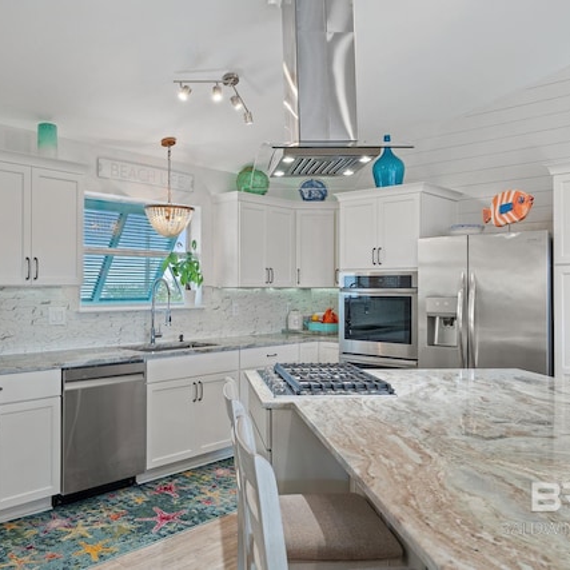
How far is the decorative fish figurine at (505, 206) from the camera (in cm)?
375.6
